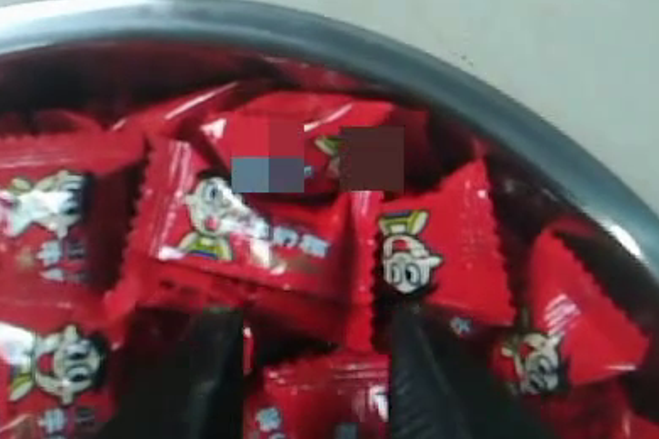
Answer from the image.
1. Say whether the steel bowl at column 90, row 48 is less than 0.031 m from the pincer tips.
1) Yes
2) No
2
